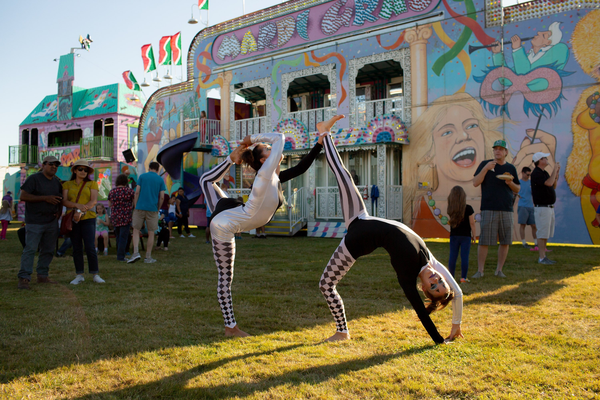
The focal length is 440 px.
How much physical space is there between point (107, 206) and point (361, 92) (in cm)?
1099

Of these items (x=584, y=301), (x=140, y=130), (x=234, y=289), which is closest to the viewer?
(x=584, y=301)

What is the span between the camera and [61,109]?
29.2m

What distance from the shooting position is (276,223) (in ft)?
52.1

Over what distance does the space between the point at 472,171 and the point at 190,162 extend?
12938 mm

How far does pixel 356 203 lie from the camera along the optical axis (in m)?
3.84

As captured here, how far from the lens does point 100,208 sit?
9633mm

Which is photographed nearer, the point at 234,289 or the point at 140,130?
the point at 234,289

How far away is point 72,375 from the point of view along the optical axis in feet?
9.97

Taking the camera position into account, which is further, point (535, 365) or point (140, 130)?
point (140, 130)

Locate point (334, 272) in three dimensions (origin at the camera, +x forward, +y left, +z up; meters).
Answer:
(3.79, -0.30, -0.62)

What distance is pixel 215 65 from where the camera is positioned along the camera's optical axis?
1984 centimetres

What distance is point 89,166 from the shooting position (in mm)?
6402

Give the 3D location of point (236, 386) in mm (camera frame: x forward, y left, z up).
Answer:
(2867, 412, -1213)

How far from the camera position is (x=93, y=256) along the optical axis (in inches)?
262

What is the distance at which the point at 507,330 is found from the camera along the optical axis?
4.02m

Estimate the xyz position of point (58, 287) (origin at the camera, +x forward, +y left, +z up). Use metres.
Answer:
(6.18, 3.37, -1.22)

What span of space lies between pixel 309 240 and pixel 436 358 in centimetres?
1050

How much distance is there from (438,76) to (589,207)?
19.1ft

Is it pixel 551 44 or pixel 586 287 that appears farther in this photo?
pixel 551 44

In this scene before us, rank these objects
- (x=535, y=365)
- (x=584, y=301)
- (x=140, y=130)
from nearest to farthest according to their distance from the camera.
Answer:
(x=535, y=365), (x=584, y=301), (x=140, y=130)

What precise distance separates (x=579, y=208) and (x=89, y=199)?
12112 millimetres

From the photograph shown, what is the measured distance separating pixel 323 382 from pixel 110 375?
1.46 metres
